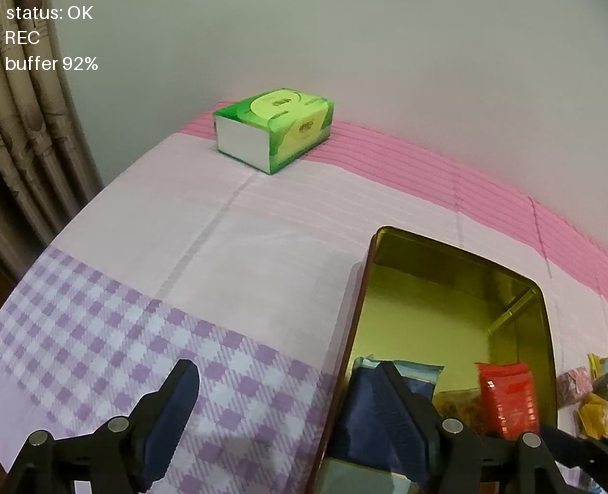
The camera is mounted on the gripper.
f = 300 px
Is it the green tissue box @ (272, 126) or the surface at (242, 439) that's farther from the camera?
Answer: The green tissue box @ (272, 126) is farther.
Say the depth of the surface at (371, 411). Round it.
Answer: 15cm from the camera.
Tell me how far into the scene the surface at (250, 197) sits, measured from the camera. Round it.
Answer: 32cm from the camera.
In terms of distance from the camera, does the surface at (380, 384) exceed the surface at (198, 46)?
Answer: No
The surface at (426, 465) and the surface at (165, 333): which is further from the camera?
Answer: The surface at (165, 333).
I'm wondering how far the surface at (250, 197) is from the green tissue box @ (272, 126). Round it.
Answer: That's roughly 8cm.
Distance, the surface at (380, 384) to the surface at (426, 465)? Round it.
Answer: About 4cm, straight-line.
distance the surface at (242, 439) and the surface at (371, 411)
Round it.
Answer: Roughly 8cm.
